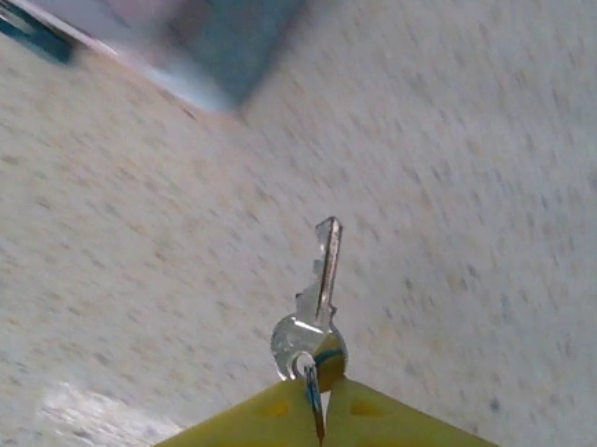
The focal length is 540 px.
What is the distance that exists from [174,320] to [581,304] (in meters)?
0.140

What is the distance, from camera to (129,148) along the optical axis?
209mm

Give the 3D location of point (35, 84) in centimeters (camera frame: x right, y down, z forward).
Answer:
(-10.7, -5.7, 22.1)

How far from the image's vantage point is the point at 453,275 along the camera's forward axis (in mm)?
181

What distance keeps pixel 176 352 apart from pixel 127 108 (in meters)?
0.095

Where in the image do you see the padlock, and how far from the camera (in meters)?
(15, 26), 0.192 meters

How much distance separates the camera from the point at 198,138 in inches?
8.02

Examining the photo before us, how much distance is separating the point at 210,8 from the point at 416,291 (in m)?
0.110

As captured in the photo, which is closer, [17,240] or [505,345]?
[505,345]

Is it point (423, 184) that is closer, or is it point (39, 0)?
point (39, 0)

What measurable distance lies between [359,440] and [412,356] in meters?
0.115

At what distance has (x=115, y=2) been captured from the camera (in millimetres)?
130

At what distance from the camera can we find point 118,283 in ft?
0.676

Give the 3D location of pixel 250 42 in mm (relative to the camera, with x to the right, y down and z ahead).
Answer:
(-15, -59, 174)

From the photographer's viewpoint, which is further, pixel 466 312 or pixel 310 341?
pixel 466 312

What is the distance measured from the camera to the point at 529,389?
173mm

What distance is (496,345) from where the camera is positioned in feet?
0.577

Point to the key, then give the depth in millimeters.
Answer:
(315, 294), 104 millimeters

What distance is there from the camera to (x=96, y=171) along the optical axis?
212mm
